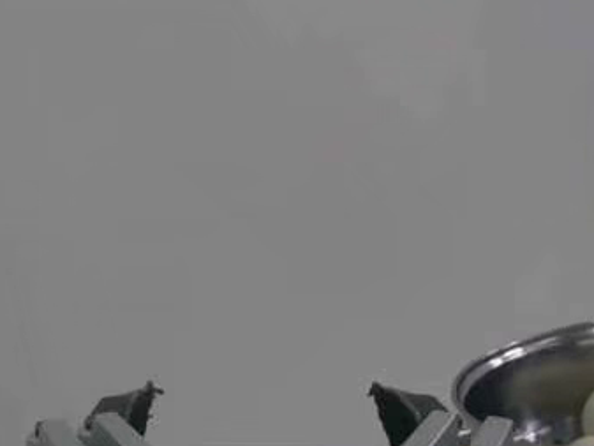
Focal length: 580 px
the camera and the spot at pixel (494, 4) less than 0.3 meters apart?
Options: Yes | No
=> No
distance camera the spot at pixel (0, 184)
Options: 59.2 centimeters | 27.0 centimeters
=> 59.2 centimeters
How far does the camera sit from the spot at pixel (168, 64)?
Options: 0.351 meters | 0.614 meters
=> 0.614 meters
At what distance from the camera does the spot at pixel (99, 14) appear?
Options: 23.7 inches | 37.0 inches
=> 23.7 inches
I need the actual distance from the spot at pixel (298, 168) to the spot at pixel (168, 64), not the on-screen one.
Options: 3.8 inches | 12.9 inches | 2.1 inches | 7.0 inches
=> 7.0 inches
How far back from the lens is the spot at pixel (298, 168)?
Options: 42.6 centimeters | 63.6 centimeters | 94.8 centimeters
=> 63.6 centimeters
